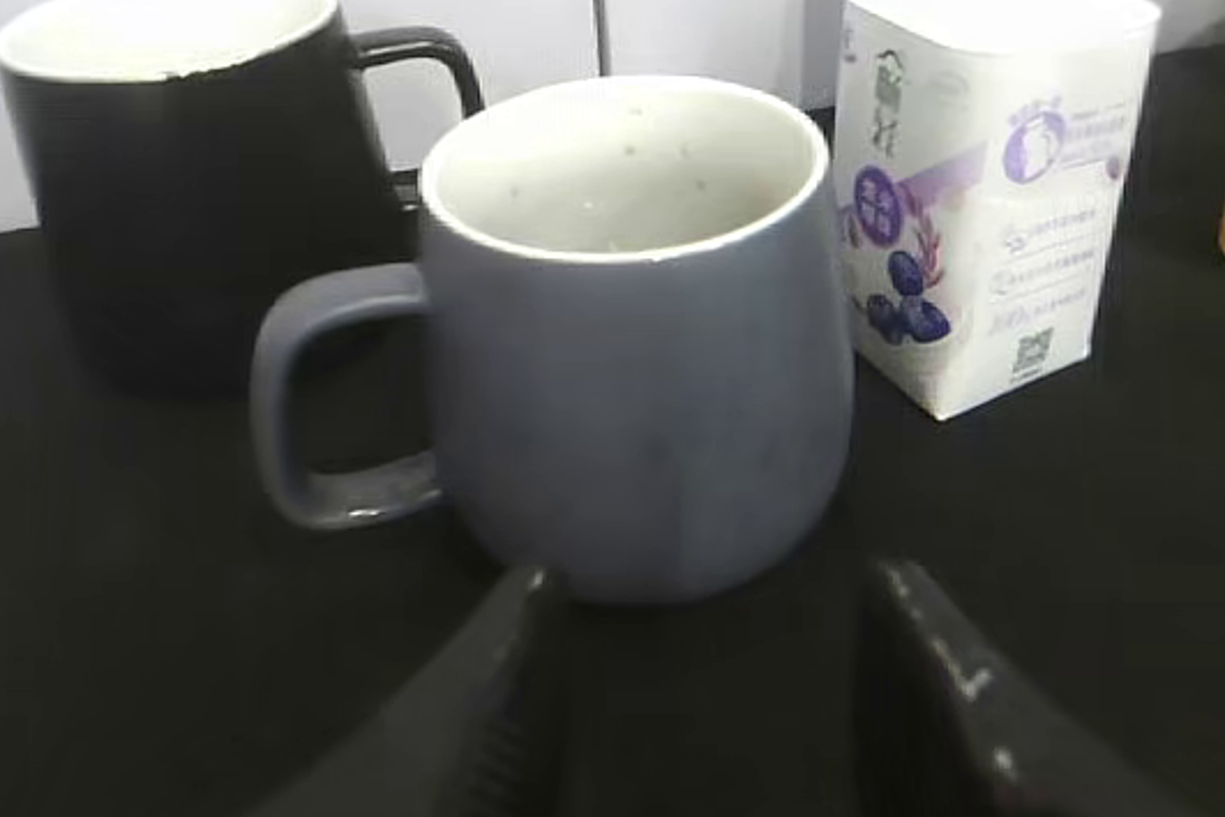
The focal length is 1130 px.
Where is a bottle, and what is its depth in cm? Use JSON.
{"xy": [995, 45], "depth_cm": 22.6}
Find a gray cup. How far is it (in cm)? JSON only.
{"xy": [626, 289], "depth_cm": 18.3}
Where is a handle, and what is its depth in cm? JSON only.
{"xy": [324, 501], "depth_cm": 22.9}
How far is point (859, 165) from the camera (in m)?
0.26
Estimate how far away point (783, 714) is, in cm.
20.2
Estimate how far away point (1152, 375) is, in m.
0.28
